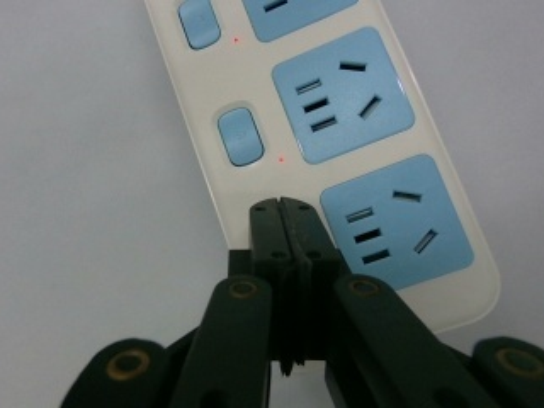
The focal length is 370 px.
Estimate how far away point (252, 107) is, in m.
0.12
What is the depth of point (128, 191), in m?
0.15
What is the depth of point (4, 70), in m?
0.17
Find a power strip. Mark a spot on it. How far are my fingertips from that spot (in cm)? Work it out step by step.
Where the fingertips would meet: pixel (281, 228), depth ≈ 11.4 cm
Power strip: pixel (332, 128), depth ≈ 11.1 cm
Ahead = object depth - fingertip depth = 11.1 - 11.4 = -0.3 cm
Right of the fingertips ≈ 1.5 cm
Down from the fingertips ≈ -3.0 cm
Total distance = √(ahead² + right² + down²) = √((-0.3)² + 1.5² + (-3.0)²) = 3.4 cm
